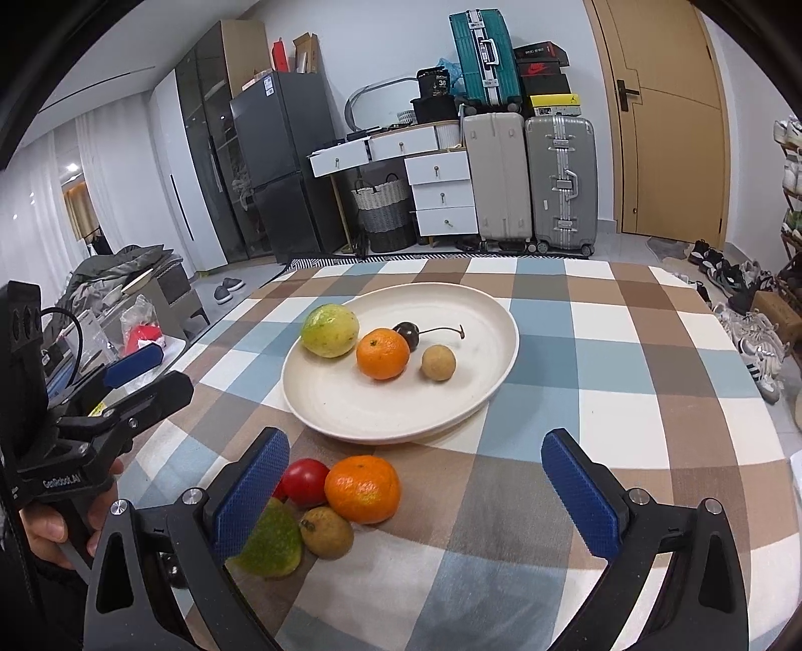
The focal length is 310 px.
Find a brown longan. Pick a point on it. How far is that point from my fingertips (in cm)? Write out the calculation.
Where the fingertips would meet: pixel (417, 432), depth: about 12.9 cm
Brown longan: pixel (437, 362), depth: about 22.5 cm
Ahead = object depth - fingertip depth = 22.5 - 12.9 = 9.6 cm
Right of the fingertips: about 1.5 cm
Down from the fingertips: about -2.6 cm
Straight-line distance = sqrt(ahead^2 + right^2 + down^2) = sqrt(9.6^2 + 1.5^2 + (-2.6)^2) = 10.1 cm
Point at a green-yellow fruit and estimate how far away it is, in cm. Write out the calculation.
Location: (329, 331)
Edges: (326, 358), (333, 303)
Size in the image = sqrt((333 - 326)^2 + (358 - 303)^2) = 55 px
Real size: about 5.0 cm
Distance = focal length * real size / size in the image = 310 * 5.0 / 55 = 28.2 cm
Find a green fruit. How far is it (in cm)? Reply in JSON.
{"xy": [273, 543], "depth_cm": 11.6}
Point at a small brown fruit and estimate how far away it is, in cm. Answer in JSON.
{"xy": [327, 532], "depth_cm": 13.0}
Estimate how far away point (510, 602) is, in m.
0.104
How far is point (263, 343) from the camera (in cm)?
34.7
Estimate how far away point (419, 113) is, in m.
1.324
